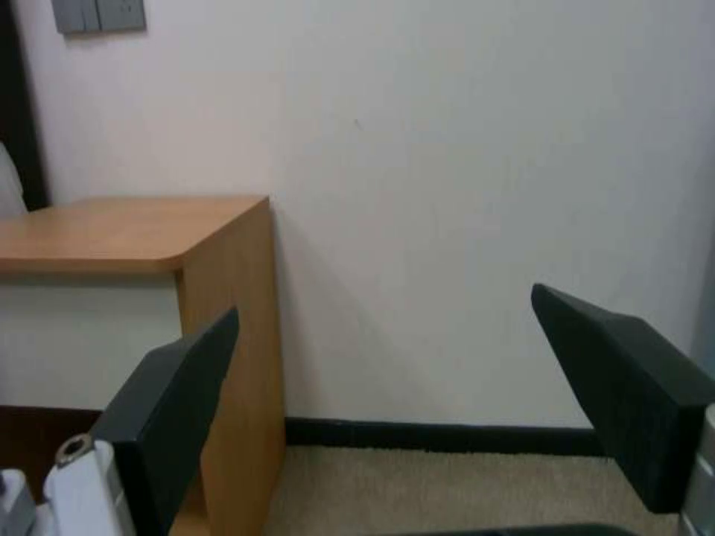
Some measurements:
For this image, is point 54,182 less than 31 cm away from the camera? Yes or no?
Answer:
No.
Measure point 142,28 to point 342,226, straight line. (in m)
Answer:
~0.463 m.
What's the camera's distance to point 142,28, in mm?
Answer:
~670 mm.
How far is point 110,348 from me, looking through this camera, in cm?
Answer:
~44.6 cm.
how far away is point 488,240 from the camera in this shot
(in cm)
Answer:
~69.8 cm.
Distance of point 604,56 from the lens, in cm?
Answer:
~60.4 cm.
